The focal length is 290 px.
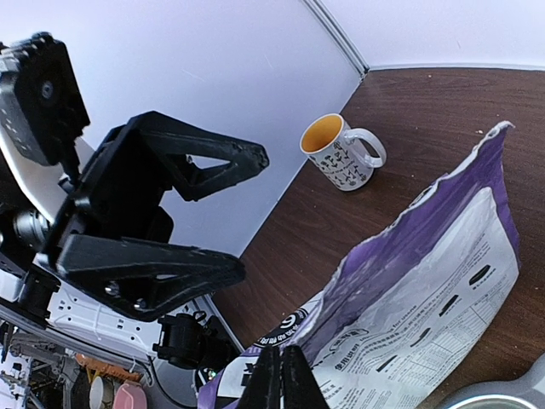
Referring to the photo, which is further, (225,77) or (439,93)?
(225,77)

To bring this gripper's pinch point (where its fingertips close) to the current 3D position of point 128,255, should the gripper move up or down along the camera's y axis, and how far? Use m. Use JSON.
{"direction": "up", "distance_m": 0.034}

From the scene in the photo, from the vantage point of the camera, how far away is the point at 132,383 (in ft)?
1.916

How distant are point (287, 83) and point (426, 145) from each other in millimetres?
356

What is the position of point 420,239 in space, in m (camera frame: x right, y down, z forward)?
(0.068, 0.017, 0.126)

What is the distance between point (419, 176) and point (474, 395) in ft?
1.104

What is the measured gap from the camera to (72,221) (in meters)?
0.123

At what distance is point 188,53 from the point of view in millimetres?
521

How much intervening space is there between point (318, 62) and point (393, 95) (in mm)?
217

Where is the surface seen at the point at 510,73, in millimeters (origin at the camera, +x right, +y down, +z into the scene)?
(437, -241, 379)

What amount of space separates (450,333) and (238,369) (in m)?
0.175

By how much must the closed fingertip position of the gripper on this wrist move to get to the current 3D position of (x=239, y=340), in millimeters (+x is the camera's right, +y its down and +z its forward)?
(-72, 205, 407)

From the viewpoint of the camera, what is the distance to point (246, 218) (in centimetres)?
67.8

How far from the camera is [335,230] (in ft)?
1.624

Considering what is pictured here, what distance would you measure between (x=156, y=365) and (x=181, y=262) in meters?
0.710

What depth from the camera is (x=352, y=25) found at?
62.7 centimetres

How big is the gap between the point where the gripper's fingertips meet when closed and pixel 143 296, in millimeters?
78

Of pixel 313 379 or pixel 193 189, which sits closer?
pixel 313 379

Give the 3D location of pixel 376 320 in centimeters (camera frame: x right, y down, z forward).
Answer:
(5.8, 6.8, 15.1)

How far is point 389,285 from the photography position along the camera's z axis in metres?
0.137

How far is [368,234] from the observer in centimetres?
44.2

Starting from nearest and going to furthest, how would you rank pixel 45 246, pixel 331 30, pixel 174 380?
pixel 45 246
pixel 174 380
pixel 331 30

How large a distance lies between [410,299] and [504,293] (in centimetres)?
12.3

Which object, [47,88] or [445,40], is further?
[445,40]

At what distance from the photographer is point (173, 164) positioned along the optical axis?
16.7cm

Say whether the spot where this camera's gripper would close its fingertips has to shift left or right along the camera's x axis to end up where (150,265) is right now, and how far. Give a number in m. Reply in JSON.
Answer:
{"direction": "left", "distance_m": 0.050}

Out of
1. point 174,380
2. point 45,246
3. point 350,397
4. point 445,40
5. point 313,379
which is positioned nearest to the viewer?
point 313,379
